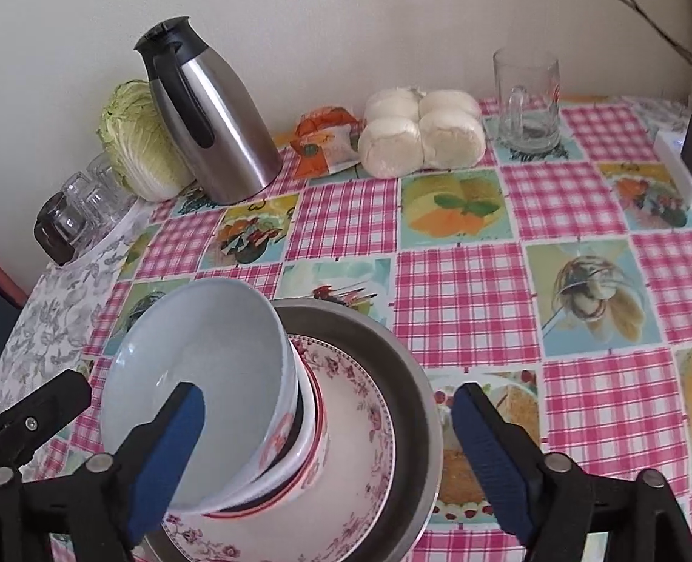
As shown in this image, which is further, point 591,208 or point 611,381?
point 591,208

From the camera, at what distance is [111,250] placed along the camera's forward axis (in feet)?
1.830

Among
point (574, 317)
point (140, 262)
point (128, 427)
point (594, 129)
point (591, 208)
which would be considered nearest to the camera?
point (128, 427)

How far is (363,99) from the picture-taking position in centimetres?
57.4

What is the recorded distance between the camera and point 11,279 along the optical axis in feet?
3.869

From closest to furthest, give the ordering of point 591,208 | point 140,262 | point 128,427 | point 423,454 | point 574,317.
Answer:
1. point 128,427
2. point 423,454
3. point 574,317
4. point 591,208
5. point 140,262

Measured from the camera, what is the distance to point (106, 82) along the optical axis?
0.541 metres

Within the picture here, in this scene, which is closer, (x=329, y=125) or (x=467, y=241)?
(x=467, y=241)

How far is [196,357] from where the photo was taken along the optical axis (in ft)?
0.625

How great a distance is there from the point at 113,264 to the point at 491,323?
1.839ft

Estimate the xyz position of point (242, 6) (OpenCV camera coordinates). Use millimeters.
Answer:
(-154, -431, 448)

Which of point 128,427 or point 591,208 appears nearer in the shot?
point 128,427

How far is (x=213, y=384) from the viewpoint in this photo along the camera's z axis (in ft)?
0.583

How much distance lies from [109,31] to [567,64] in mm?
792

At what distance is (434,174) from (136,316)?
16.36 inches

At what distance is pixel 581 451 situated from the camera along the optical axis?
207 mm

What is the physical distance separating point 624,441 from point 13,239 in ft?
5.378

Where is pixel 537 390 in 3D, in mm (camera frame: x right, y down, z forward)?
(146, 82, 247)

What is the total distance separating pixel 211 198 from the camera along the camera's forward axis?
1.742 ft

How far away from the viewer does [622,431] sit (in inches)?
7.97

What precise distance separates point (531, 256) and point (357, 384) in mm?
206

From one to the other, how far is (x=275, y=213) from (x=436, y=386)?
0.303m

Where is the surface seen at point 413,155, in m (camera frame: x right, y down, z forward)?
(0.078, -0.144, 0.407)
